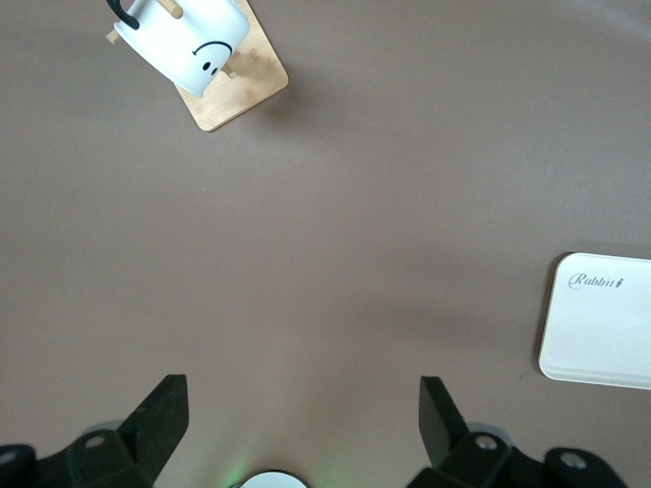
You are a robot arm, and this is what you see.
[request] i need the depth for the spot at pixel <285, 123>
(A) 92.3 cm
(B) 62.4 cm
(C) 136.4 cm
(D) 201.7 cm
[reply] (B) 62.4 cm
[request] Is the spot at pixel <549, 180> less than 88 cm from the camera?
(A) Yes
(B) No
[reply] (A) Yes
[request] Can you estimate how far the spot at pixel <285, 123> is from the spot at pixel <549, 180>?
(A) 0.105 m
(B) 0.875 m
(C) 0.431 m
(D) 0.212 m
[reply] (C) 0.431 m
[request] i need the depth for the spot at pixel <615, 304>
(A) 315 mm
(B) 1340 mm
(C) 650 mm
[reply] (C) 650 mm
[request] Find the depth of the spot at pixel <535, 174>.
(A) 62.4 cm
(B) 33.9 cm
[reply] (A) 62.4 cm
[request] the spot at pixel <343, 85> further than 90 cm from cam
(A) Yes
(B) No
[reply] (B) No
